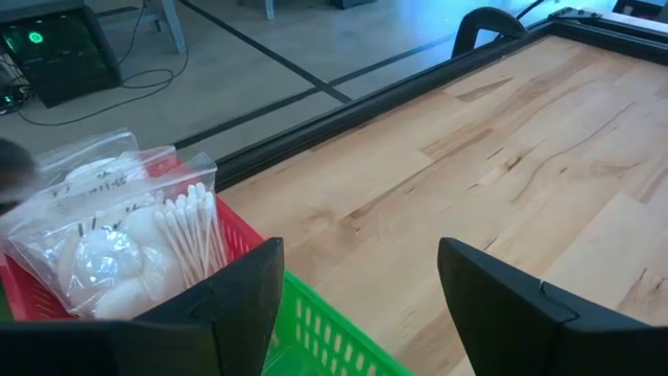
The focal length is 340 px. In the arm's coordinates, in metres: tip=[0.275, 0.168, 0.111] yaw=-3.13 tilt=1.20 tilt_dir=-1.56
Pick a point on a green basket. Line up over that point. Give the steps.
Green basket: at (320, 346)
Spot straight below the gripper: (361, 342)
Gap right in the picture ~ -0.021 m
Gap up in the picture ~ 0.011 m
Picture right, in the arm's axes = (cos(yaw), sin(yaw)) = (cos(-3.13), sin(-3.13)) = (-1.000, -0.012)
Picture up, in the arm's axes = (-sin(yaw), cos(yaw)) = (0.012, -1.000)
Move = gap right * picture right + gap up * picture up = -0.021 * (-1.000, -0.012) + 0.011 * (0.012, -1.000) = (0.021, -0.011) m
Target = tip + move = (0.275, 0.168) + (0.021, -0.011) = (0.296, 0.157) m
Length of the move = sqrt(0.021**2 + (-0.011)**2) = 0.024 m
Lined up already (within 0.02 m)? 0.024 >= 0.02, so no
